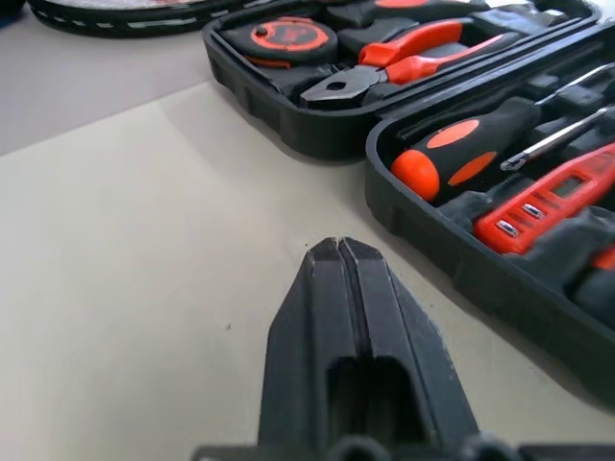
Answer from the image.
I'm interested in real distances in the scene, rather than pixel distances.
| Euclidean the point at (360, 184)–the point at (479, 147) | 5.0 cm |
| camera depth of the point at (243, 274) | 13.6 cm |
| distance camera to the point at (360, 184) | 17.0 cm |
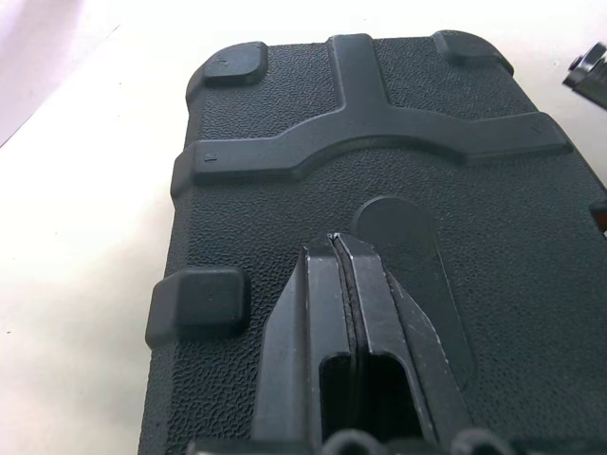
| Euclidean the point at (578, 356)–the point at (421, 166) | 6.4 cm |
| camera depth of the point at (578, 356) | 8.8 cm |
| distance camera to the point at (414, 323) | 6.6 cm |
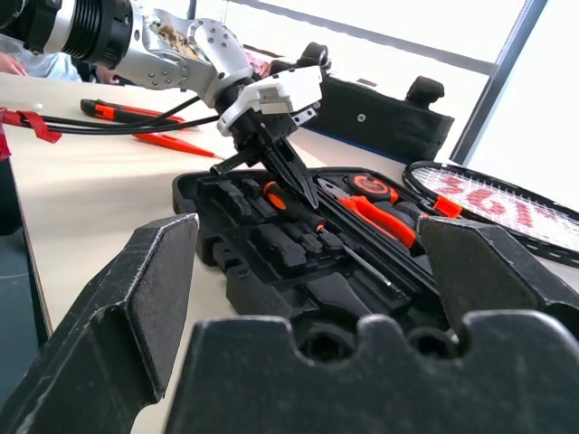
| Euclidean the point at (266, 136)–the point at (328, 64) | 47.2 cm |
| camera depth of the point at (236, 221) | 31.5 cm |
| distance camera to the point at (266, 136) | 31.2 cm |
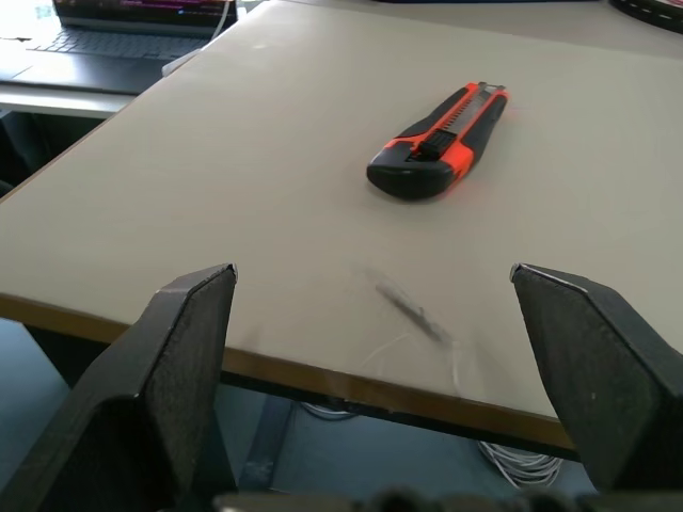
| Euclidean the point at (244, 56)–the point at (158, 370) | 32.5 cm |
| camera depth of the point at (383, 181) | 20.1 cm |
| distance camera to the point at (35, 318) | 15.9 cm |
